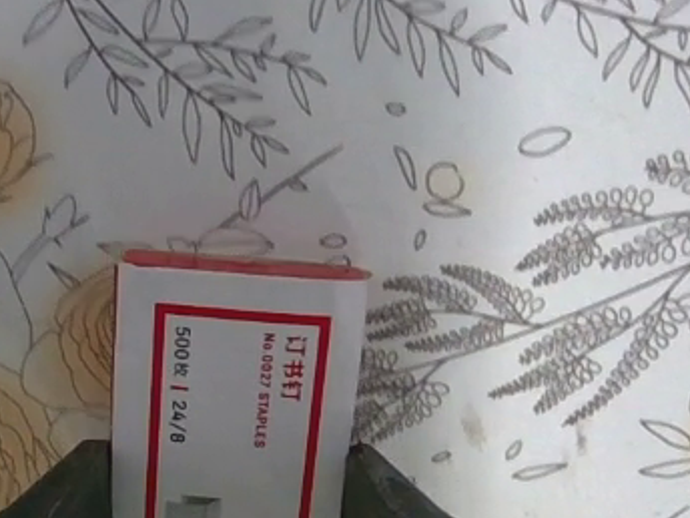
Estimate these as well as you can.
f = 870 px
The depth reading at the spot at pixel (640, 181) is fifteen centimetres.
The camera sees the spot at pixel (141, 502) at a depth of fourteen centimetres.
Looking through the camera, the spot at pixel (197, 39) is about fourteen centimetres away.
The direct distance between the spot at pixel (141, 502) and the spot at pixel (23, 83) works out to seven centimetres.
